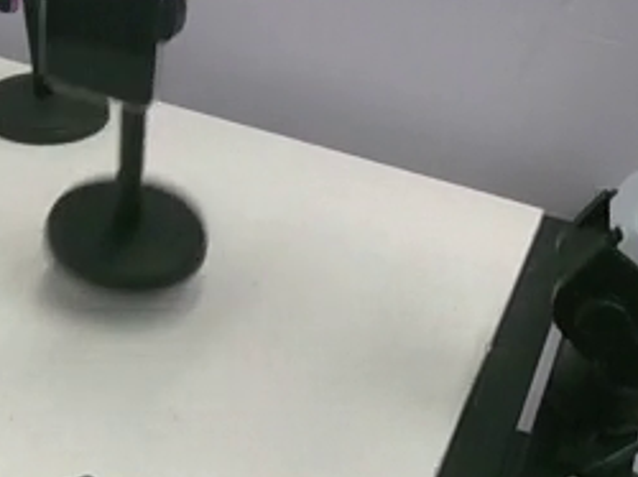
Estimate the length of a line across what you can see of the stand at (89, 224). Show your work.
Physical size: about 9.5 cm
Edges: (49, 245), (161, 189)
Size in pixels = sqrt((161 - 49)^2 + (245 - 189)^2) = 125 px
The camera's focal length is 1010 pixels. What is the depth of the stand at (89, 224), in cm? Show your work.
Depth = focal length * physical size / size in pixels = 1010 * 9.5 / 125 = 76.8 cm
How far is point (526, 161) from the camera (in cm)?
91.9
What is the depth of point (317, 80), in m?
0.928
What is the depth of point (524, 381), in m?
0.715
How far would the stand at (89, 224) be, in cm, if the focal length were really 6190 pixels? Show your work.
Depth = focal length * physical size / size in pixels = 6190 * 9.5 / 125 = 470.4 cm
